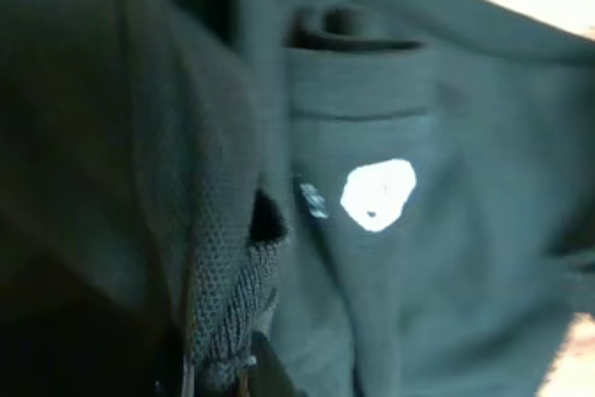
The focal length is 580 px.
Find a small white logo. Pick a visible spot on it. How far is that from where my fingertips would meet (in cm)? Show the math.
Where the fingertips would meet: at (218, 354), depth ≈ 9.5 cm
Small white logo: at (382, 182), depth ≈ 24.5 cm
Ahead = object depth - fingertip depth = 24.5 - 9.5 = 15.0 cm
Right of the fingertips ≈ 6.8 cm
Down from the fingertips ≈ -2.0 cm
Total distance = √(ahead² + right² + down²) = √(15.0² + 6.8² + (-2.0)²) = 16.6 cm
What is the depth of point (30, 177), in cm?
18.8
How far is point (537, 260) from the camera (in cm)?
28.0
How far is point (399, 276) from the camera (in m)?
0.262
